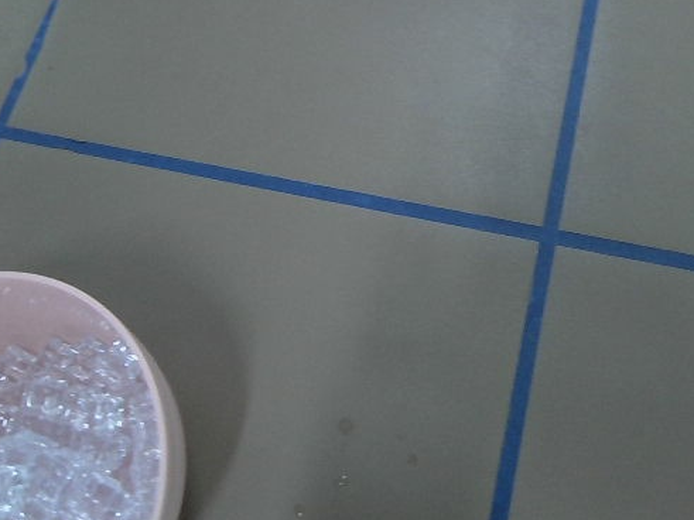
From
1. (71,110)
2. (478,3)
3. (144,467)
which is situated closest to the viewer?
(144,467)

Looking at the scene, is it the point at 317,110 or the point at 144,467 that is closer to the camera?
the point at 144,467

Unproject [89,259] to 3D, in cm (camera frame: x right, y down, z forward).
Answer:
(-17.3, -0.1, 45.2)

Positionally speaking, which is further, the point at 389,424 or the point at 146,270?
the point at 146,270

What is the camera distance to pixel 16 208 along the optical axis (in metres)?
0.474

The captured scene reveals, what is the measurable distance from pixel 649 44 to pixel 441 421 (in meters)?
0.288

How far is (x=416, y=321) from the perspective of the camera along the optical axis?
0.403 meters

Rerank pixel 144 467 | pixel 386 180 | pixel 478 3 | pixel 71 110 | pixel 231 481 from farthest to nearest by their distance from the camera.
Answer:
pixel 71 110 > pixel 478 3 > pixel 386 180 > pixel 231 481 > pixel 144 467

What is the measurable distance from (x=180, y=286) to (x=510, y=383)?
0.719 feet

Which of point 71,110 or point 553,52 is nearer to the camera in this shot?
point 553,52

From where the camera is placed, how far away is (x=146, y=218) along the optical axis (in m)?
0.454

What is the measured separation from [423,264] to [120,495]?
0.215m

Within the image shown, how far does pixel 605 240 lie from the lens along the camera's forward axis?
0.397m

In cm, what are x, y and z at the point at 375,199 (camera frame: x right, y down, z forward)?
(1.9, -4.0, 43.0)

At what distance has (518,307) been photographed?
395mm

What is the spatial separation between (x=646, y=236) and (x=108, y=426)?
0.335 metres

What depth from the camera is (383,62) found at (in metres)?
0.459

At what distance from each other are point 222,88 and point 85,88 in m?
0.107

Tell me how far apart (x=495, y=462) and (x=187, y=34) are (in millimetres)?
372

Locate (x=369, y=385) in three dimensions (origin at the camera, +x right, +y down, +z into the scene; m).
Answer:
(0.014, 0.075, 0.397)

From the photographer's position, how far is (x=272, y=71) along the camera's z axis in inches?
18.59

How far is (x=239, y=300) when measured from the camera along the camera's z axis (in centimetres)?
42.6

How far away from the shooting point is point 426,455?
0.379 metres
